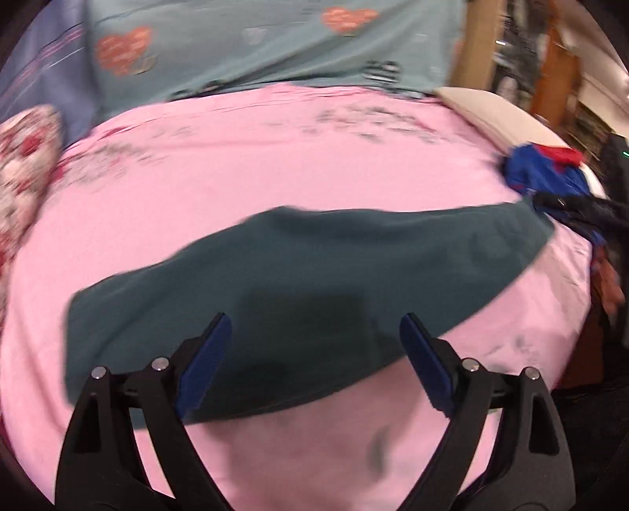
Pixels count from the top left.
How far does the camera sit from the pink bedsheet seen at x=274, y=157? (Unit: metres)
0.325 metres.

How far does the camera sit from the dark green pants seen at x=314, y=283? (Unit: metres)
0.186 metres.

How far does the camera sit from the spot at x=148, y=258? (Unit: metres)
0.201 metres.

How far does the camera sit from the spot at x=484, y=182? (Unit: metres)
0.379 metres.

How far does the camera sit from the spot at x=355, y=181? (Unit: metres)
0.303 metres.

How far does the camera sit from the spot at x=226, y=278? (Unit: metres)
0.182 metres.

